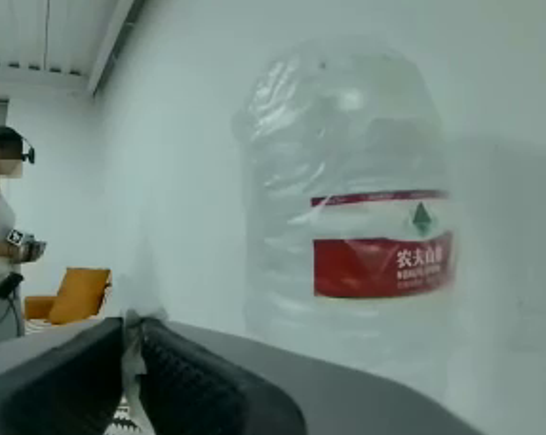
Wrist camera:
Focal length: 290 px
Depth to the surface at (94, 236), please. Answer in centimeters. It's about 243.9 centimeters away.
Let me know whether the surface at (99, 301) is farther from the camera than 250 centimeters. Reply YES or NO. NO
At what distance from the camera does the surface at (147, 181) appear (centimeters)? 145.1 centimeters or so.
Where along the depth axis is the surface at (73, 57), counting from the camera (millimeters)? Around 2088 millimeters.
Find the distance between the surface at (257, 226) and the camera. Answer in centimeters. 37.4 centimeters, roughly.
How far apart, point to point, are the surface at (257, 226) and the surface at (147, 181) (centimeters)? Roughly 127.1 centimeters.
